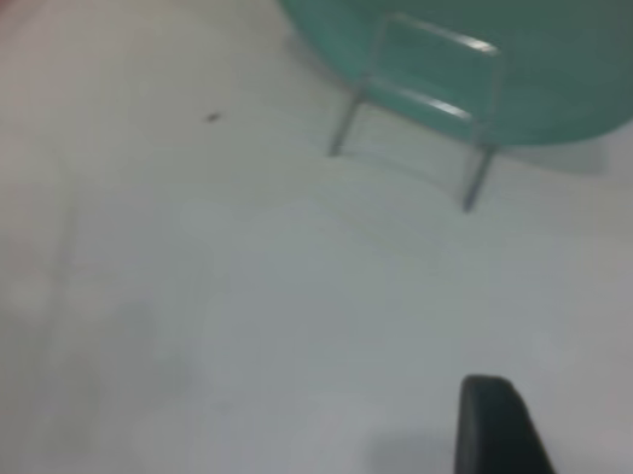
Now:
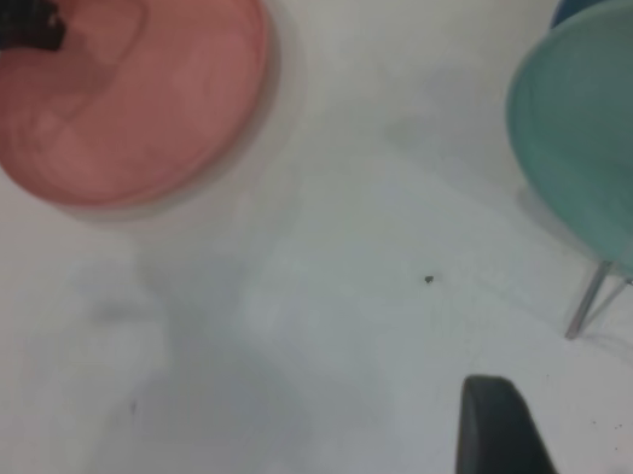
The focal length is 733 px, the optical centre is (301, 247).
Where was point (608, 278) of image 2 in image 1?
[360, 105]
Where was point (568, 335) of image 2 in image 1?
[329, 154]
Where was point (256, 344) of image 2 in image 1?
[56, 186]
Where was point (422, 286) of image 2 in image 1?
[207, 123]
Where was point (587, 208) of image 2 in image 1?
[338, 38]
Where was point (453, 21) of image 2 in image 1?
out of view
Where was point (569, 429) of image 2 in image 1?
[333, 227]
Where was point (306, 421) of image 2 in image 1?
[109, 248]
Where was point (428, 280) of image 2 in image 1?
[212, 118]
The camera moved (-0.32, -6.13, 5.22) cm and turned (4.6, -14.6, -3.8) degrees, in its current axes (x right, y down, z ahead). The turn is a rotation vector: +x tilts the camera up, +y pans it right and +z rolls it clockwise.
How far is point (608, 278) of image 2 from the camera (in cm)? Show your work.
Match in image 1: (360, 105)
Lens distortion: small
Corrected for the turn = (360, 105) rotated by (-4.6, 14.6, 3.8) degrees = (562, 170)
Disparity in y = 170 - 278 = -108 px
Pixels from centre = 170 - 247 = -77 px
Depth = (focal length × move down - pixels from centre × move ahead) / disparity = (733 × (-6.13) - (-77) × 5.22) / (-108) = (-4493.29 - (-401.94)) / (-108) = -4091.35 / (-108) = 37.9 cm
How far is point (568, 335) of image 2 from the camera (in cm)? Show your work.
Match in image 1: (329, 154)
Lens distortion: small
Corrected for the turn = (329, 154) rotated by (-4.6, 14.6, 3.8) degrees = (526, 219)
Disparity in y = 219 - 335 = -116 px
Pixels from centre = 219 - 247 = -28 px
Depth = (focal length × move down - pixels from centre × move ahead) / disparity = (733 × (-6.13) - (-28) × 5.22) / (-116) = (-4493.29 - (-146.16)) / (-116) = -4347.13 / (-116) = 37.5 cm
